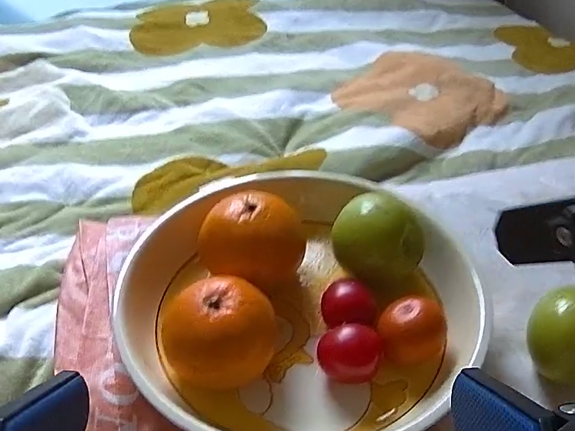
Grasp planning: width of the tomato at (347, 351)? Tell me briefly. Looks like 1.3 inches.
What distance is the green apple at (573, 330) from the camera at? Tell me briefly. It's roughly 10.4 inches from the lens.
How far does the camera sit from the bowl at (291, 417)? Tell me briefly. It's 10.8 inches away.
